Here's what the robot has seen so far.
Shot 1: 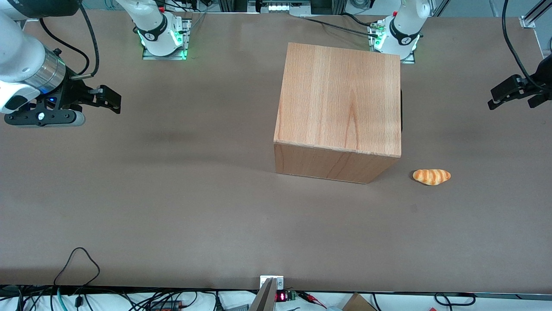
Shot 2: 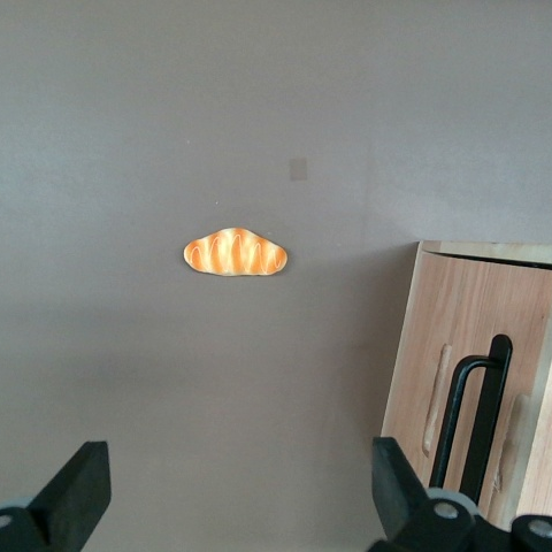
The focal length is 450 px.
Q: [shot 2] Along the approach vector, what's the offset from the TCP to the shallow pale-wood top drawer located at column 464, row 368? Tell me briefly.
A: Roughly 18.9 centimeters ahead of the tips.
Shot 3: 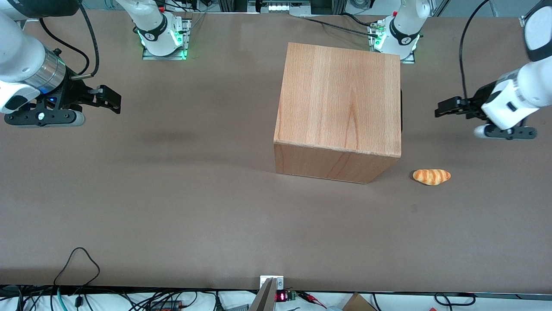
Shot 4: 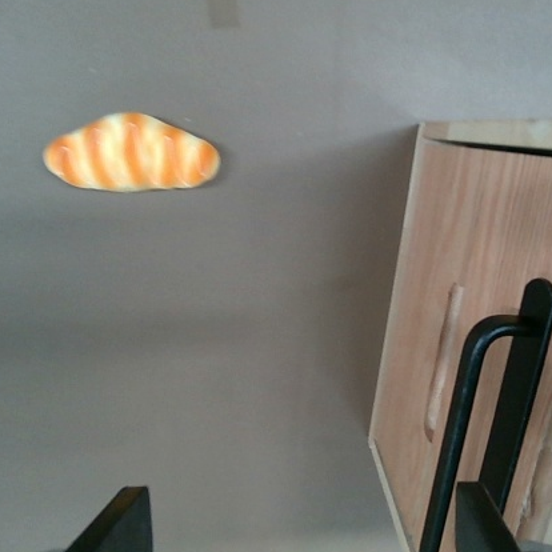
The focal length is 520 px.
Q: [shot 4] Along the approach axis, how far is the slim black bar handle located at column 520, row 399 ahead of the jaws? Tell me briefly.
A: 9.6 centimeters forward.
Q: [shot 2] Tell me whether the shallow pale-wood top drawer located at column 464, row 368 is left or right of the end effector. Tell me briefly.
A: right
